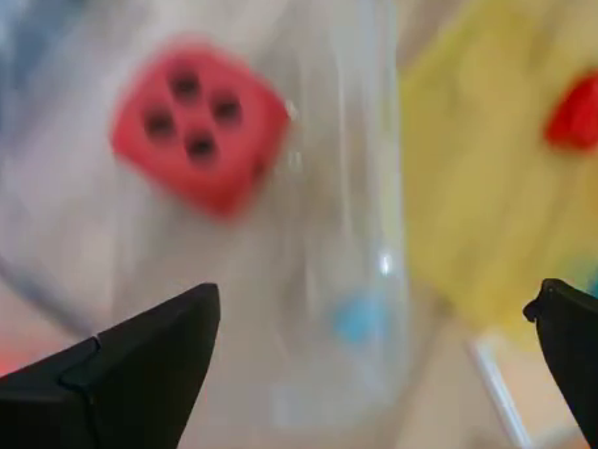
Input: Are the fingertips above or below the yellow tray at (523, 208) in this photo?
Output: below
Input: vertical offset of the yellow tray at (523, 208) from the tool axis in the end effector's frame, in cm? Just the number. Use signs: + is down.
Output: 4.5
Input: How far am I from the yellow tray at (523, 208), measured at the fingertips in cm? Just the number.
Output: 26.0
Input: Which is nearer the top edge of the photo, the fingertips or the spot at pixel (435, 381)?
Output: the fingertips
